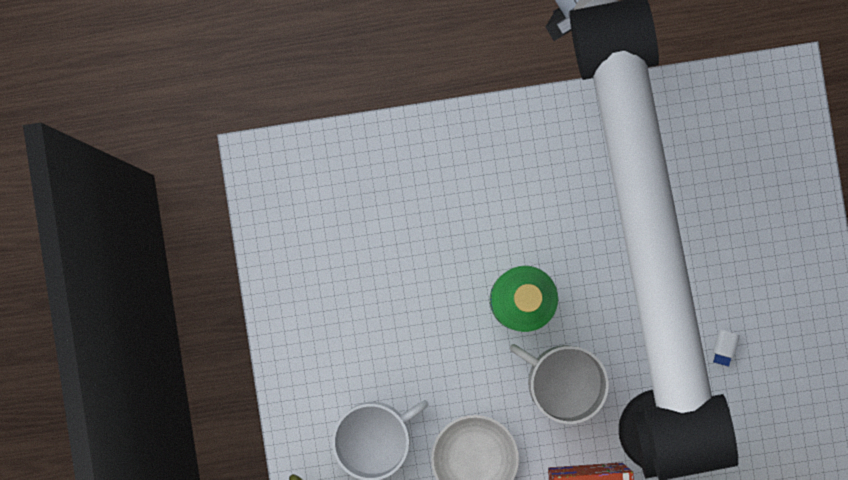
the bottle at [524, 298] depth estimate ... 2.56 metres
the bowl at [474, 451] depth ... 2.85 metres
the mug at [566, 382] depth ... 2.85 metres
